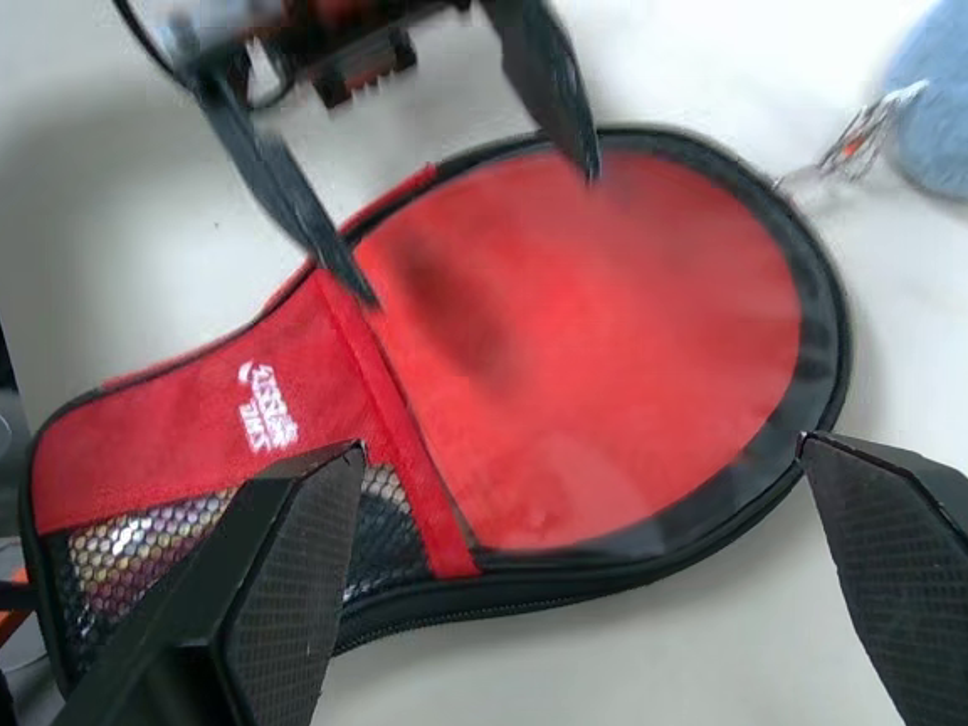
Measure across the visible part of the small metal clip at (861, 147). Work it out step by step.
Actual size ≈ 1.8 cm
Endpoints: (846, 128), (874, 162)
Size in pixels = √((874 − 846)² + (162 − 128)²) = 44 px
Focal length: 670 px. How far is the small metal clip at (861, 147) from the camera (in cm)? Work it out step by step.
Distance = focal length × actual size ÷ size in pixels = 670 × 1.8 ÷ 44 = 27.4 cm
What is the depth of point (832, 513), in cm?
9.6
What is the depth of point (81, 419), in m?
0.220
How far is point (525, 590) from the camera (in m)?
0.193
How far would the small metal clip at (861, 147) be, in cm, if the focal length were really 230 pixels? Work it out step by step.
Distance = focal length × actual size ÷ size in pixels = 230 × 1.8 ÷ 44 = 9.4 cm
